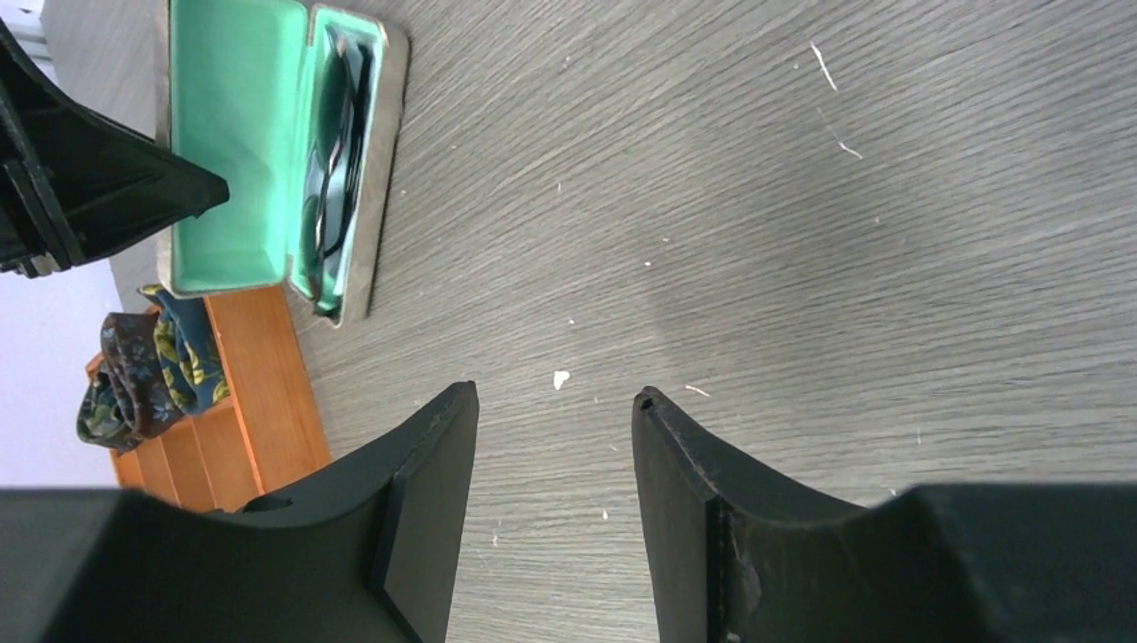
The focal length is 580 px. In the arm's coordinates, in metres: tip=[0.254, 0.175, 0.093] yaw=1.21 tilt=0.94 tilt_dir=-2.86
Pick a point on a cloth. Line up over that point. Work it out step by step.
Cloth: at (178, 315)
Spot straight below the gripper: (697, 348)
Gap right in the image ≈ -0.311 m
Gap up in the image ≈ -0.008 m (measured parallel to the ground, though from here the point appears above the landing spot)
Image right, in the arm's axes = (cos(yaw), sin(yaw)) = (cos(1.21), sin(1.21)) = (0.353, 0.936)
Image up, in the arm's axes = (-sin(yaw), cos(yaw)) = (-0.936, 0.353)
Move = gap right * image right + gap up * image up = -0.311 * (0.353, 0.936) + (-0.008) * (-0.936, 0.353) = (-0.102, -0.294) m
Target = tip + move = (0.254, 0.175) + (-0.102, -0.294) = (0.152, -0.119) m
Length of the move = sqrt((-0.102)^2 + (-0.294)^2) = 0.311 m
Lined up before moving (within 0.02 m)? 0.311 >= 0.02, so no
